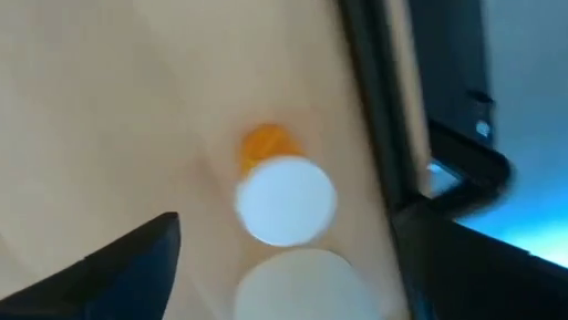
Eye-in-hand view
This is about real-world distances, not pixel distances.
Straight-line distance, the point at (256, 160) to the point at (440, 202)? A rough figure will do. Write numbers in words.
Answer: twelve centimetres
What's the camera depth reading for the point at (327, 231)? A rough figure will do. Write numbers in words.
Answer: twenty-six centimetres
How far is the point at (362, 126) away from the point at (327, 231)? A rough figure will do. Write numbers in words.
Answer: eight centimetres
